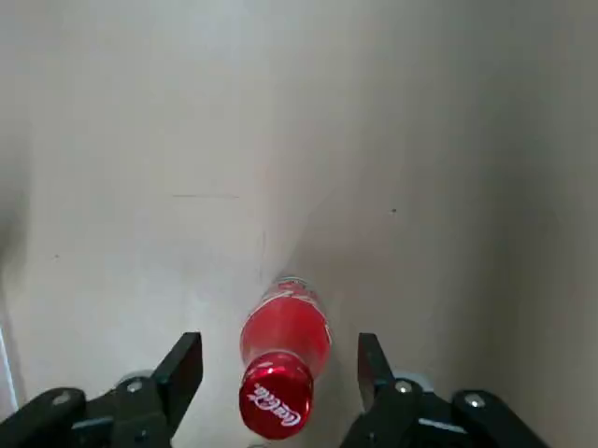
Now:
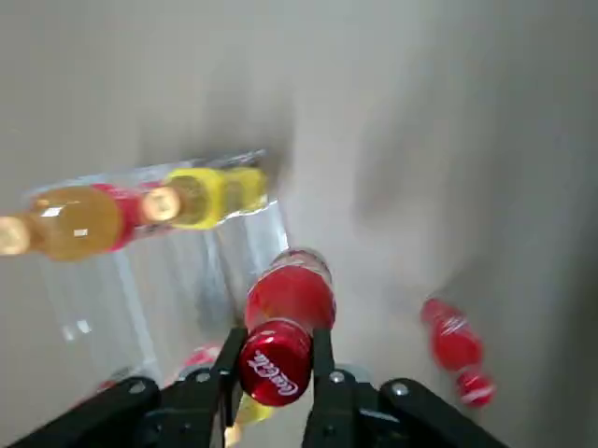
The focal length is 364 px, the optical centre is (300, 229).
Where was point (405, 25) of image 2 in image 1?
[183, 58]
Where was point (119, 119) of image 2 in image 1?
out of view
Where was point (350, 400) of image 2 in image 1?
on the gripper
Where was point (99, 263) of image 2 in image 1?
out of view
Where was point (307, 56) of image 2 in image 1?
[46, 92]
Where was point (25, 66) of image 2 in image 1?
out of view
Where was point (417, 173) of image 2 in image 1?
[207, 261]
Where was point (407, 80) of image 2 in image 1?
[188, 130]
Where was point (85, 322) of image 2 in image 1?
out of view
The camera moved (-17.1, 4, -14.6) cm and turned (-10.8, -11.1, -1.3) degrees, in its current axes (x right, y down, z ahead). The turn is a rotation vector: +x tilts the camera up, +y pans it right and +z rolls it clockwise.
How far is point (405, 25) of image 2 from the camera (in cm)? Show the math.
In image 1: (183, 58)
Lens distortion: small
Corrected for the turn = (183, 58) rotated by (10.8, 11.1, 1.3) degrees = (253, -27)
Parallax in x = 253 - 405 = -152 px
Pixels from centre = 253 - 300 = -47 px
Depth = (focal length * move right - pixels from centre * move ahead) / parallax = (364 * (-17.1) - (-47) * (-14.6)) / (-152) = (-6224.4 - 686.2) / (-152) = -6910.6 / (-152) = 45.5 cm
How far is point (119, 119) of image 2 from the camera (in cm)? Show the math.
In image 1: out of view, so can't triangulate
Depth by eye ≈ 54.8 cm
